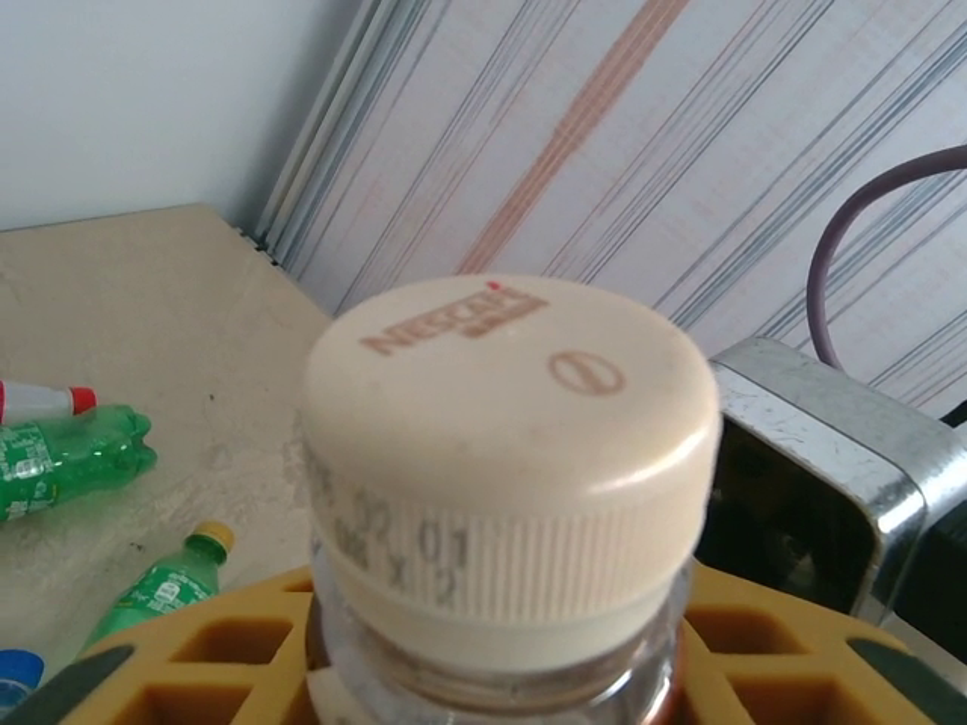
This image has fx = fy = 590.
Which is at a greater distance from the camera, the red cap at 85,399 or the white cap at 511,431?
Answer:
Looks like the red cap.
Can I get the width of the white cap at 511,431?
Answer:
That'd be about 3.5 cm.
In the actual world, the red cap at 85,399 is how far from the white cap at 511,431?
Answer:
Estimated: 50.5 cm.
